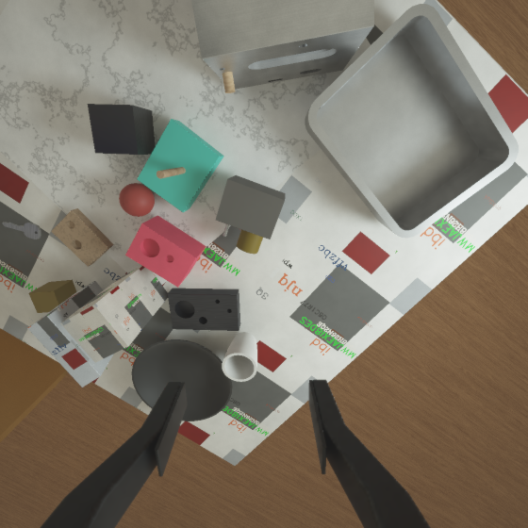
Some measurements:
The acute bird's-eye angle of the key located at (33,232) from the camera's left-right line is 15 deg.
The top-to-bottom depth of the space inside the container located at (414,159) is 5 cm.
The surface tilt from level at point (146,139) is 90 deg.
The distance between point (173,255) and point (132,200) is 8 cm.
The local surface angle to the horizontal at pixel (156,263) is 0 deg.
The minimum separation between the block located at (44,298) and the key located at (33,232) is 7 cm.
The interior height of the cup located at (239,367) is 6 cm.
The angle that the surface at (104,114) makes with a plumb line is 90 deg.
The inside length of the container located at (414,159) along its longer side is 17 cm.
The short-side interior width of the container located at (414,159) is 13 cm.
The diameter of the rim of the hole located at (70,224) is 1 cm.
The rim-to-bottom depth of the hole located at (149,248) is 1 cm.
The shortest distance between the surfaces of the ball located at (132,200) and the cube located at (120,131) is 4 cm.
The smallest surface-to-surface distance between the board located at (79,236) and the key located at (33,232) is 3 cm.
